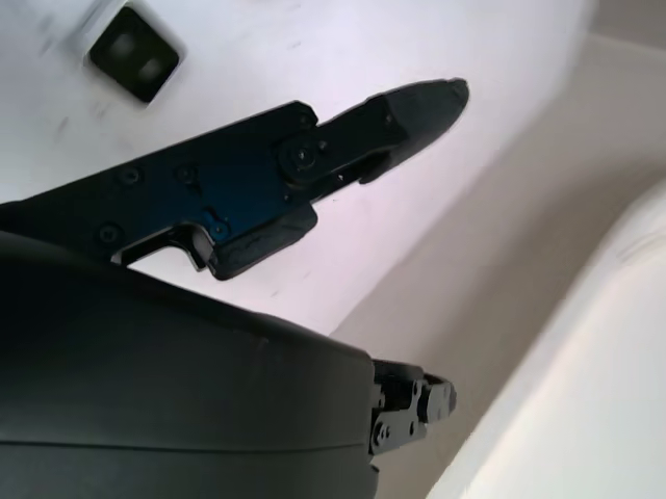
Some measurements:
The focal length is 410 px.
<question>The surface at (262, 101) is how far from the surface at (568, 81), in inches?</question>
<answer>29.1in</answer>
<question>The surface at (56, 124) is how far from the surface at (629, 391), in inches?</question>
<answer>28.7in</answer>
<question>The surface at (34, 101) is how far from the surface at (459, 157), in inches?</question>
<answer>21.8in</answer>
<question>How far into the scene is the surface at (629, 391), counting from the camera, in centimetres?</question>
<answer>58.5cm</answer>
